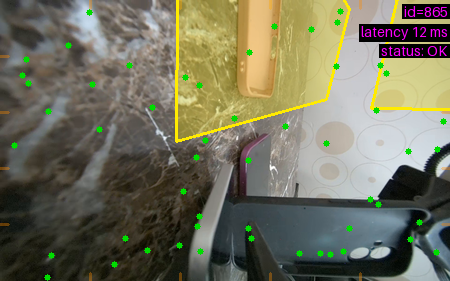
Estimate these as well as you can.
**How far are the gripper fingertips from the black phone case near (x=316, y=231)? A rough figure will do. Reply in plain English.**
That's about 9 centimeters.

